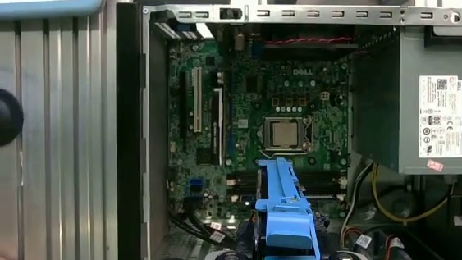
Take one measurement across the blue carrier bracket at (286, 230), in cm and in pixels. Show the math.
Physical size: about 2.0 cm
Edges: (265, 232), (314, 228)
Size in the image = sqrt((314 - 265)^2 + (232 - 228)^2) = 49 px
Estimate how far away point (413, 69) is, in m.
0.304
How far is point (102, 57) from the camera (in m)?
0.449
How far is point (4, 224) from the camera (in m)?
0.450
